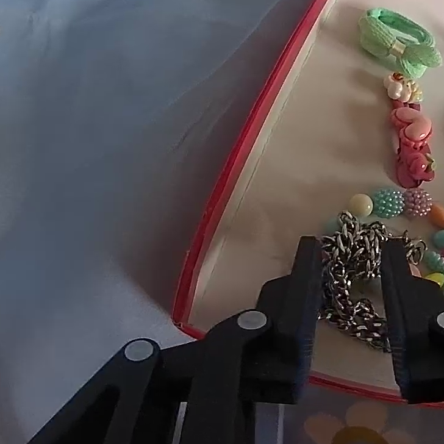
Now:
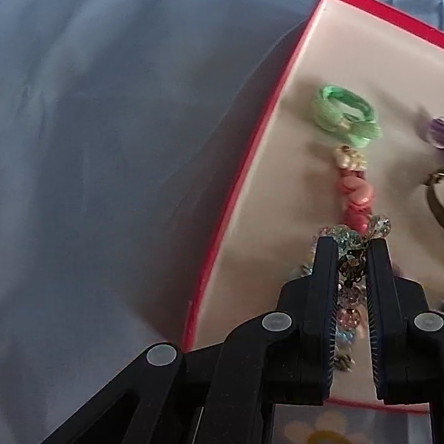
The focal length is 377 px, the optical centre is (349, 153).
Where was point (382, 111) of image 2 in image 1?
[439, 41]
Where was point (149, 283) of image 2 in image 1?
[143, 229]
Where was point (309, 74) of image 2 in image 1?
out of view
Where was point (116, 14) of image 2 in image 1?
out of view
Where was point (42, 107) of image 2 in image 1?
[47, 35]
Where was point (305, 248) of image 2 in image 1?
[346, 191]
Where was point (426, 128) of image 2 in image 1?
out of view
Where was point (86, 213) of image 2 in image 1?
[80, 146]
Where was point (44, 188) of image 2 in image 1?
[38, 121]
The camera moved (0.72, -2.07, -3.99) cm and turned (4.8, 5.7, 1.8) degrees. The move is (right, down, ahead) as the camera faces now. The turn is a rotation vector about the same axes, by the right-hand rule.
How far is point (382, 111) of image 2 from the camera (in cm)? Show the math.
In image 1: (439, 41)
Lens distortion: too large to triangulate
Depth: about 27.1 cm
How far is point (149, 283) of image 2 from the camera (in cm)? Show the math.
In image 1: (143, 229)
Lens distortion: too large to triangulate
Depth: about 15.2 cm
